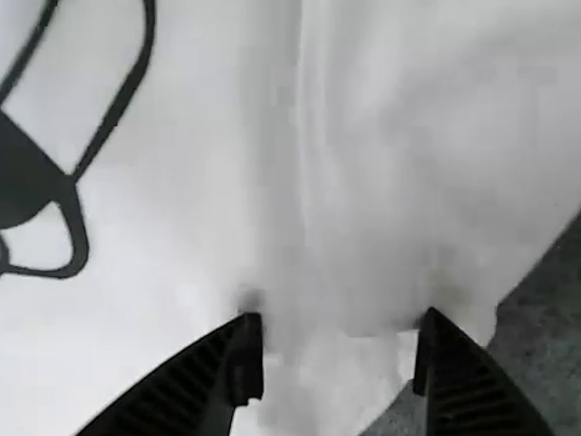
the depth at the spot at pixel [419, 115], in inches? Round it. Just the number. 5
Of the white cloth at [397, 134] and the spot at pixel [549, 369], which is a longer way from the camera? spot at pixel [549, 369]
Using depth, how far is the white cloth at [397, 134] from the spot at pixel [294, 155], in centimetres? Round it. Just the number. 2
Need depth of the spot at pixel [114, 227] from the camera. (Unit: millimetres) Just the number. 133
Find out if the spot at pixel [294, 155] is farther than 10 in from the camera no
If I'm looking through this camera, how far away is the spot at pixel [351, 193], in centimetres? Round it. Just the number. 13
